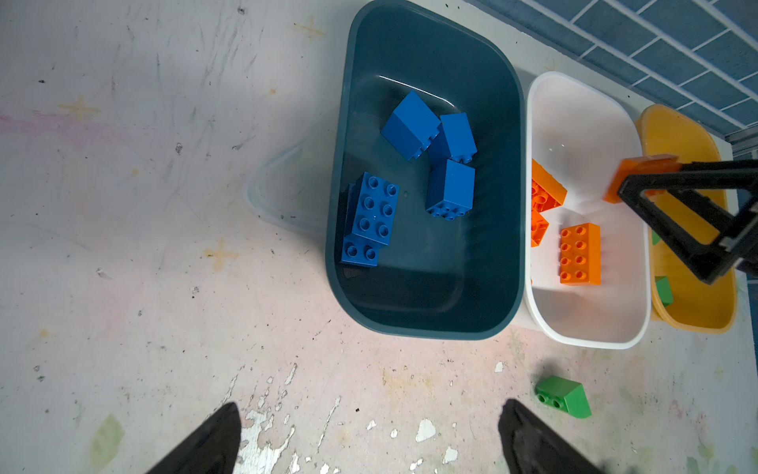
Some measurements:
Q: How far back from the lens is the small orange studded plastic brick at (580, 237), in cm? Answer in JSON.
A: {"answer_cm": 30.4}
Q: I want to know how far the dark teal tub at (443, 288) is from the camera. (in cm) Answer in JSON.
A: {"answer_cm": 26.4}
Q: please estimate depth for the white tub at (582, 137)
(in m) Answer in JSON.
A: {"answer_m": 0.316}
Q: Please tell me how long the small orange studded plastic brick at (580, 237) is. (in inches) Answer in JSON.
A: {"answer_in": 2.5}
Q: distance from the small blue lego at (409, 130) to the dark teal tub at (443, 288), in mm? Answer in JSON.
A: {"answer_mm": 143}
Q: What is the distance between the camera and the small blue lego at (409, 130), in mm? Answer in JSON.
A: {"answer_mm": 240}
